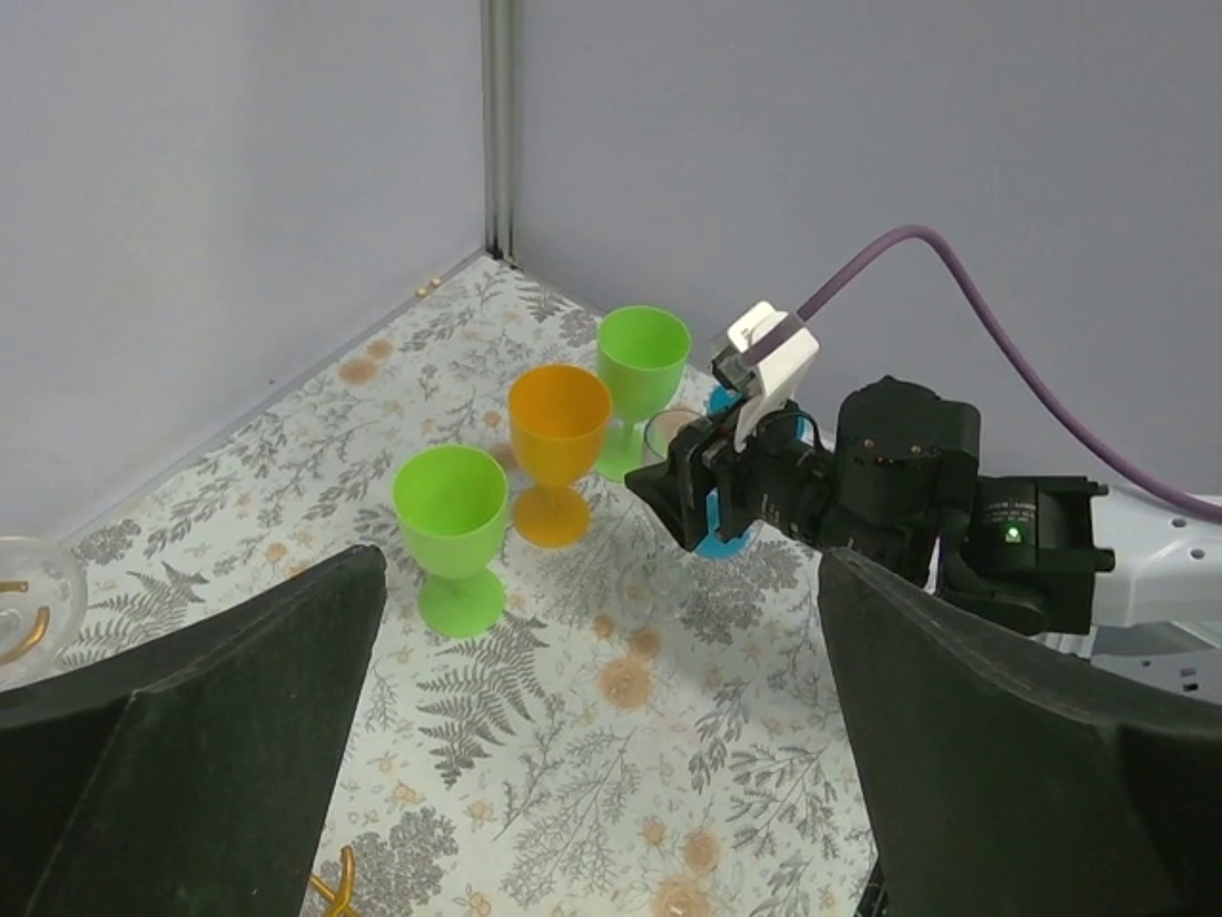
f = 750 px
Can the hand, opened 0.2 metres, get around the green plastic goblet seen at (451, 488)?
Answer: yes
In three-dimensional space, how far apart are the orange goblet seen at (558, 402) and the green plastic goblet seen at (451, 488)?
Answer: 12.3 centimetres
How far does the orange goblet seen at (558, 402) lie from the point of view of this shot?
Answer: 64.6 centimetres
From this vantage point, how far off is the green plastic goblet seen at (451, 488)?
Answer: 58.5 centimetres
